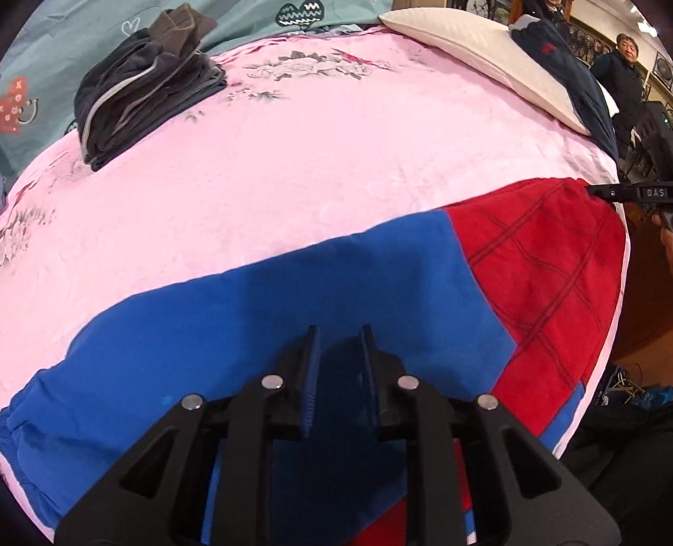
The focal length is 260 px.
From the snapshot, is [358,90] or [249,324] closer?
[249,324]

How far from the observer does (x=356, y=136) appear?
234 millimetres

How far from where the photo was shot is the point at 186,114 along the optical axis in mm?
278

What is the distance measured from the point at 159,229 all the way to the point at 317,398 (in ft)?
0.589

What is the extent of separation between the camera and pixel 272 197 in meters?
0.193

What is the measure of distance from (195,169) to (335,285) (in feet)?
0.623

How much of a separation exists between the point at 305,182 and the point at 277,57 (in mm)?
392

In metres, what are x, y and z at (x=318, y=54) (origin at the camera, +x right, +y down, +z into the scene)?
(-0.035, -0.429, 0.386)

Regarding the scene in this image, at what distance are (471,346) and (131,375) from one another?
18.7 centimetres

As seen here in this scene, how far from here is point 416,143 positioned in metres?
0.230

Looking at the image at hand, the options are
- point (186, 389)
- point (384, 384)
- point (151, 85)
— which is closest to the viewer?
point (384, 384)

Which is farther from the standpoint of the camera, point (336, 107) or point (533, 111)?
point (533, 111)

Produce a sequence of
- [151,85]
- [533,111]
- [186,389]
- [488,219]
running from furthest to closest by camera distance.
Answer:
[533,111]
[151,85]
[488,219]
[186,389]

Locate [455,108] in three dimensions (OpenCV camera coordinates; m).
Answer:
(0.170, -0.233, 0.294)

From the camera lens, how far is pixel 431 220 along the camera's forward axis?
0.155 metres

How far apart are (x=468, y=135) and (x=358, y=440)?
0.311 metres

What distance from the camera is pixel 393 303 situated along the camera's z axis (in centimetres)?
13.1

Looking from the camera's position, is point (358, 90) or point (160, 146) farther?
point (358, 90)

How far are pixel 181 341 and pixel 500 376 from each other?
163 millimetres

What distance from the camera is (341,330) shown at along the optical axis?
0.124 m

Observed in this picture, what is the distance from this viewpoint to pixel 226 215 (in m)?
0.185

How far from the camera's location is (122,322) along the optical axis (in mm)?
123

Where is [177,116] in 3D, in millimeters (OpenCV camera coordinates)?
(-228, -223, 277)
